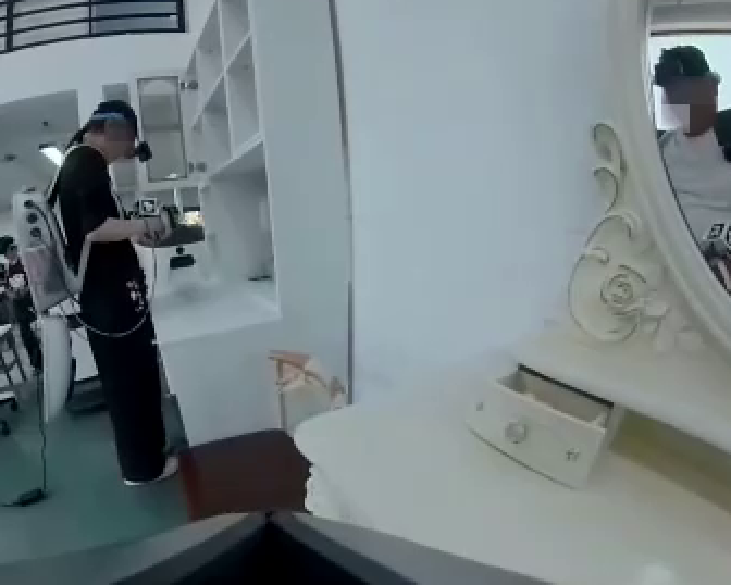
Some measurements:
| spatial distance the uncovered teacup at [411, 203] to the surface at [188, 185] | not visible |
